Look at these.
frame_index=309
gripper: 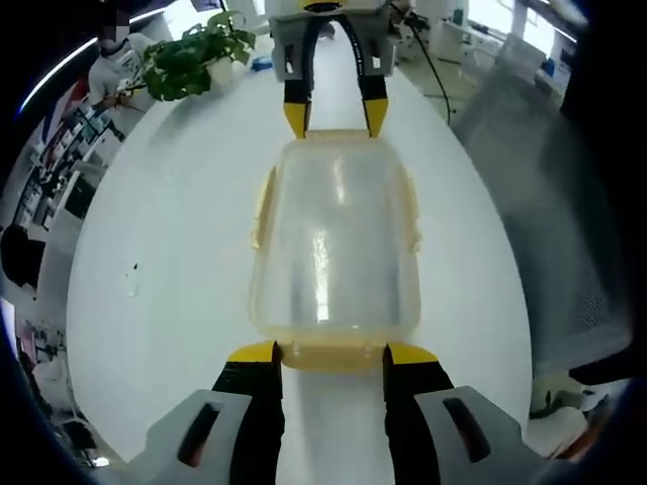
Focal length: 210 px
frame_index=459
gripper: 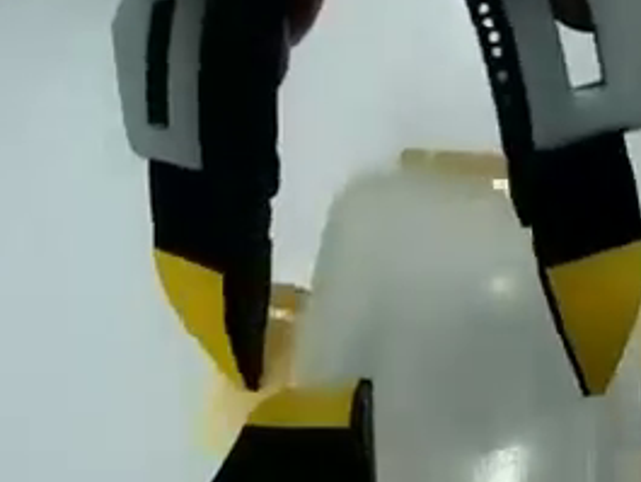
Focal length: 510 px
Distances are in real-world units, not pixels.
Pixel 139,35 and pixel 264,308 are 7.2 cm apart.
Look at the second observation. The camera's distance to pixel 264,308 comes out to 13.3 cm.
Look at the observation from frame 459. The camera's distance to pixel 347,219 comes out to 26.9 cm.
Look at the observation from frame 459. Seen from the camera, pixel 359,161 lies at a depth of 28.8 cm.
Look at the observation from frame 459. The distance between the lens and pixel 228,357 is 13.3 cm.
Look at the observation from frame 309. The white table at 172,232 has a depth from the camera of 27.7 cm.
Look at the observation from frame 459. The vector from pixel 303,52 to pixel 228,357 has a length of 28.2 cm.
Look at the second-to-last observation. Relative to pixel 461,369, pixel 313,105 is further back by 19.7 cm.
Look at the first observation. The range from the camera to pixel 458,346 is 17.8 cm.
